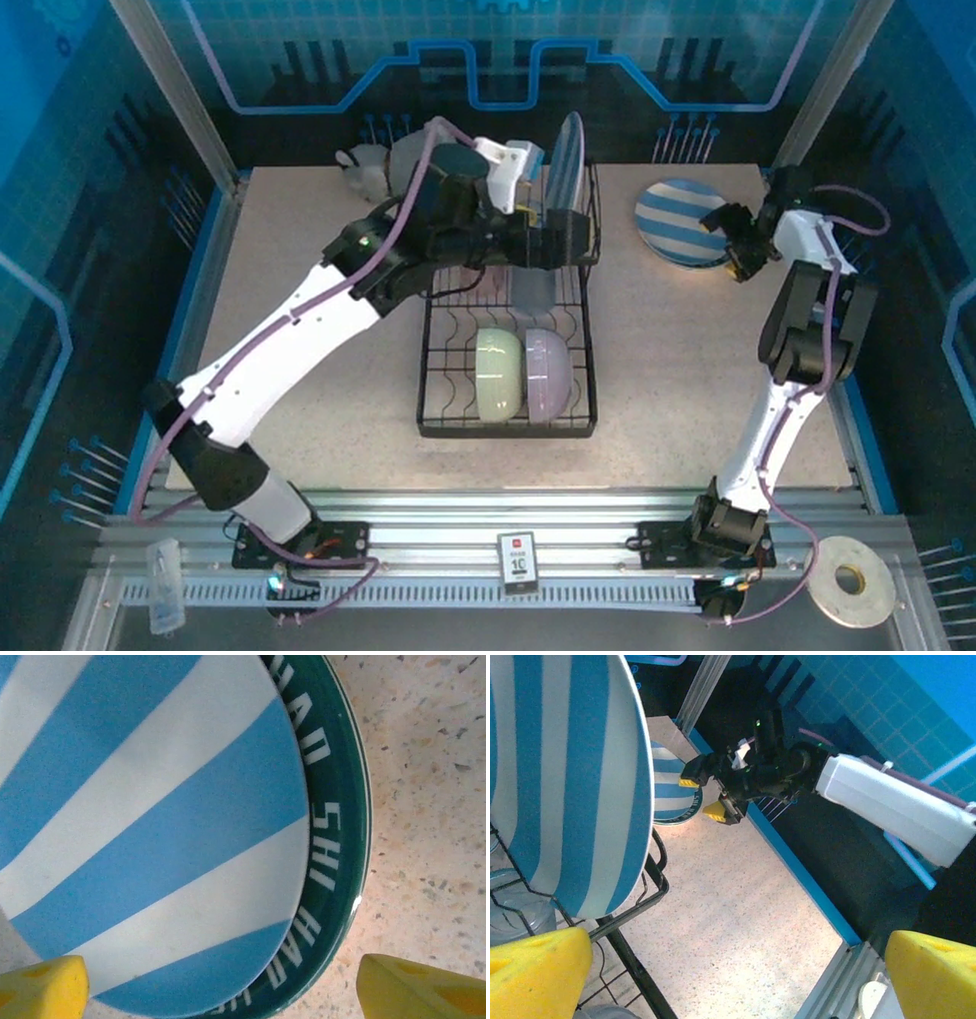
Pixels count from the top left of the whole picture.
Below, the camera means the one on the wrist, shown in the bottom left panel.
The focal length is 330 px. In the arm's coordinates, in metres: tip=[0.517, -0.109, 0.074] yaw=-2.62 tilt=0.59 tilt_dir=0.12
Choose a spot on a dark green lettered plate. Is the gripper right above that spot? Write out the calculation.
Dark green lettered plate: pixel (338, 837)
Going straight down, the gripper lands at: (271, 923)
Offset right in the image ≈ 0.022 m
Offset up in the image ≈ 0.035 m
Image right, in the arm's axes = (cos(yaw), sin(yaw)) = (cos(-2.62), sin(-2.62)) = (-0.867, -0.498)
Image up, in the arm's axes = (-sin(yaw), cos(yaw)) = (0.498, -0.867)
Move = offset right × image right + offset up × image up = 0.022 × (-0.867, -0.498) + 0.035 × (0.498, -0.867) = (-0.002, -0.041) m
Target = tip + move = (0.517, -0.109) + (-0.002, -0.041) = (0.515, -0.150) m
Length of the move = √((-0.002)² + (-0.041)²) = 0.041 m
Lined up (within 0.02 m)? 0.041 ≥ 0.02, so no
